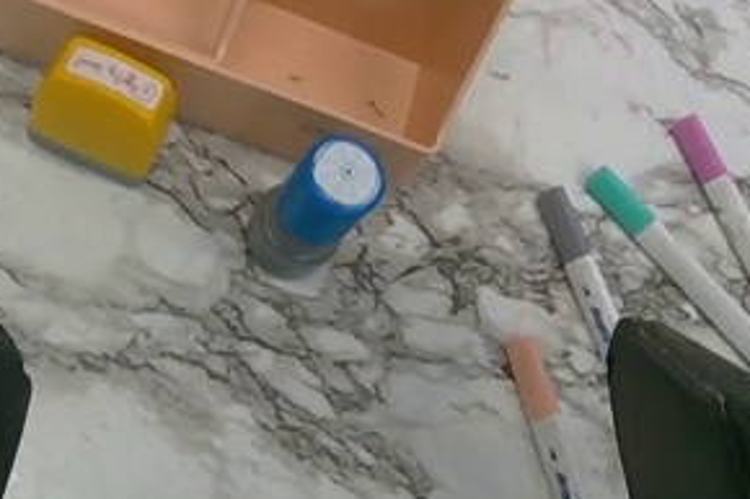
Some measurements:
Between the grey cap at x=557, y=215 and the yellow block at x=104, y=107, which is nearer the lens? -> yellow block
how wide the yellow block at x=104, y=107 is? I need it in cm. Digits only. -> 4.1
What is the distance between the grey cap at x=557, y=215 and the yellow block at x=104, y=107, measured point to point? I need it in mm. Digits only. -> 188
